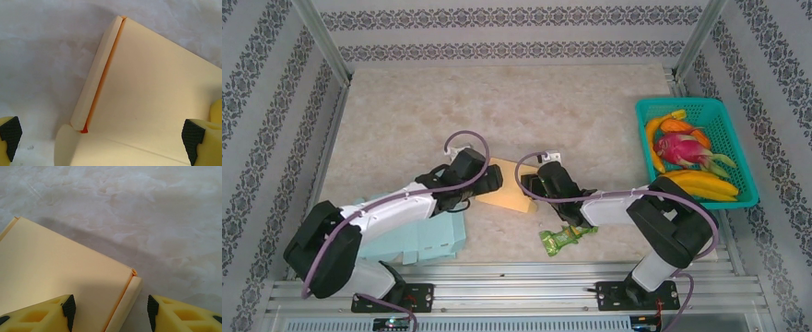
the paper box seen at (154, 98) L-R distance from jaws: right: 45 mm
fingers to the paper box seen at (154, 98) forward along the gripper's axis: 47 mm
